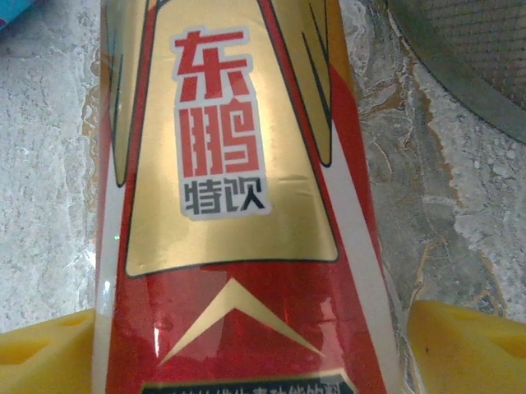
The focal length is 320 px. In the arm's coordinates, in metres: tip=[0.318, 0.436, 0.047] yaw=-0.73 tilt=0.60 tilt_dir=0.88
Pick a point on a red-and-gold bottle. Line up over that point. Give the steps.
Red-and-gold bottle: pixel (230, 165)
Where the gripper would land: (267, 318)
Gap right in the image ≈ -0.004 m
Gap up in the image ≈ 0.035 m
Image right, in the arm's axes = (cos(yaw), sin(yaw)) = (cos(-0.73), sin(-0.73)) = (0.745, -0.667)
Image up, in the arm's axes = (-sin(yaw), cos(yaw)) = (0.667, 0.745)
Move = gap right × image right + gap up × image up = -0.004 × (0.745, -0.667) + 0.035 × (0.667, 0.745) = (0.020, 0.029) m
New position = tip + move = (0.318, 0.436) + (0.020, 0.029) = (0.338, 0.465) m
Distance to move = √(0.020² + 0.029²) = 0.035 m
Lined up before moving (within 0.02 m)? 0.035 ≥ 0.02, so no
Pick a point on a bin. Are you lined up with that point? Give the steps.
Bin: pixel (477, 58)
Where the gripper would land: (267, 318)
Gap right in the image ≈ 0.072 m
Gap up in the image ≈ 0.081 m
Image right, in the arm's axes = (cos(yaw), sin(yaw)) = (cos(-0.73), sin(-0.73)) = (0.745, -0.667)
Image up, in the arm's axes = (-sin(yaw), cos(yaw)) = (0.667, 0.745)
Move = gap right × image right + gap up × image up = 0.072 × (0.745, -0.667) + 0.081 × (0.667, 0.745) = (0.108, 0.012) m
New position = tip + move = (0.318, 0.436) + (0.108, 0.012) = (0.426, 0.448) m
Distance to move = √(0.108² + 0.012²) = 0.109 m
Lined up (within 0.02 m)? 0.109 ≥ 0.02, so no
